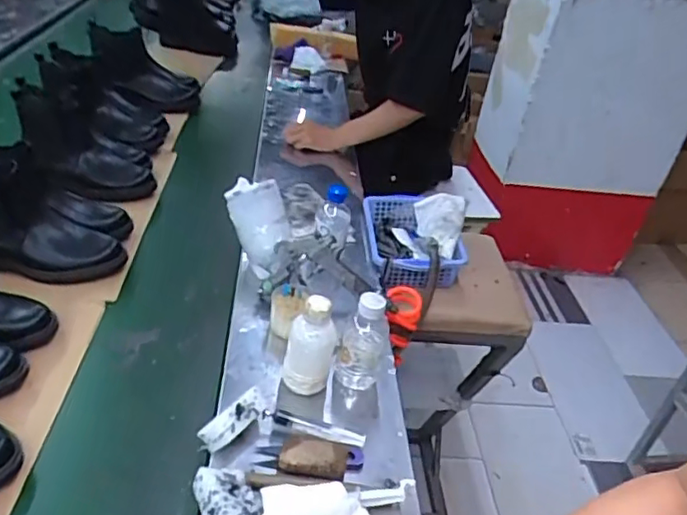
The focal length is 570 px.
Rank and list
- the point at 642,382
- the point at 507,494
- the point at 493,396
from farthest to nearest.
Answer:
1. the point at 642,382
2. the point at 493,396
3. the point at 507,494

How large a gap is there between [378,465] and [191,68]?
5.556ft

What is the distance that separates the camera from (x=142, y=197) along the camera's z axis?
1.132m

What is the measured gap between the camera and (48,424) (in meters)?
0.685

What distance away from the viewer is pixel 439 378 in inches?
52.65

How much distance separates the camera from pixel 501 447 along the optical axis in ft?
5.671

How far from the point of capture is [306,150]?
4.458 feet

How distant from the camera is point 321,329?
2.230 feet

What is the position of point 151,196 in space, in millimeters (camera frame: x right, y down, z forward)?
(-381, -122, 1141)

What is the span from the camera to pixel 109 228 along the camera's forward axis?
0.996 meters

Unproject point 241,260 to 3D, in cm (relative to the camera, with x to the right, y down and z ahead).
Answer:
(-16.4, 0.5, 92.6)

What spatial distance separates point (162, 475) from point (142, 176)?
65.4cm

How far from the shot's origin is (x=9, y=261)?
2.887 ft

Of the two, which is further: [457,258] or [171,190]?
[171,190]

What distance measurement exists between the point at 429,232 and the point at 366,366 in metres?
0.421

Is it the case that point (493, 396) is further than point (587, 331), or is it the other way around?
point (587, 331)

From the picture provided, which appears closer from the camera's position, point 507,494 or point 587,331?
point 507,494

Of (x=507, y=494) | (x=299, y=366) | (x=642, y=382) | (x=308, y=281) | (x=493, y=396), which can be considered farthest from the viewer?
(x=642, y=382)

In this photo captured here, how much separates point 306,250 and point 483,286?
1.240 feet

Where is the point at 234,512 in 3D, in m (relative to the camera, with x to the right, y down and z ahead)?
(-0.104, 0.242, 0.545)

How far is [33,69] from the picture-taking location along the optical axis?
4.178ft

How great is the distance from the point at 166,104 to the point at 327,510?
1350mm
